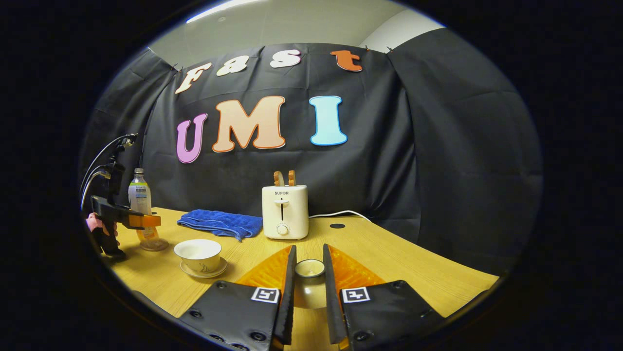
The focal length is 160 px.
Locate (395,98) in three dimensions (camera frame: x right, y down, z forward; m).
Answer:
(0.481, -0.517, 0.689)

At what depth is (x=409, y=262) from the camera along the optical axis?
0.779 feet

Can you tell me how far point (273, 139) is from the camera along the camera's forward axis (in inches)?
29.15

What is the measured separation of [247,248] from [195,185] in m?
0.67

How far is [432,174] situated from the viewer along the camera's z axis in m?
0.54

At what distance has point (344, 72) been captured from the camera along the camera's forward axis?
0.75 m

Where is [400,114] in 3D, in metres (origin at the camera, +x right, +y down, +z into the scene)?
(0.472, -0.385, 0.672)

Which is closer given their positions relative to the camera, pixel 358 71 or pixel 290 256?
pixel 290 256

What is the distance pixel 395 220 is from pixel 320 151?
1.791ft

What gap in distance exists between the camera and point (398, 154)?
0.67 meters

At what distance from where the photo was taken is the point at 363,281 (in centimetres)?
7.5

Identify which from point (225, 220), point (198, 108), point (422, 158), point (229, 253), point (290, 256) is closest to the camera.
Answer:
point (290, 256)

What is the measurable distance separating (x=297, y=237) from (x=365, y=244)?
196 mm

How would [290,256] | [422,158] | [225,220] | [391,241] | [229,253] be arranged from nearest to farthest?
[290,256] < [229,253] < [391,241] < [225,220] < [422,158]

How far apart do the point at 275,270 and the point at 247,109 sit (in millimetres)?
864

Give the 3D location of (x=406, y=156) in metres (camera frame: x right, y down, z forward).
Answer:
(0.467, -0.123, 0.666)

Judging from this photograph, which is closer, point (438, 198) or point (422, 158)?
point (438, 198)

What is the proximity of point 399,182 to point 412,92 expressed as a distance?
57.5 cm

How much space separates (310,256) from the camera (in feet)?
1.08

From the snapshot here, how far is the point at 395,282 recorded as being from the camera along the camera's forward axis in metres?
0.06

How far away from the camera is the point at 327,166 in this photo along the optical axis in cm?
73.8

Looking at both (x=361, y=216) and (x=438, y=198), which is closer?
(x=438, y=198)

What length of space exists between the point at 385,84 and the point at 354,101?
0.829 feet
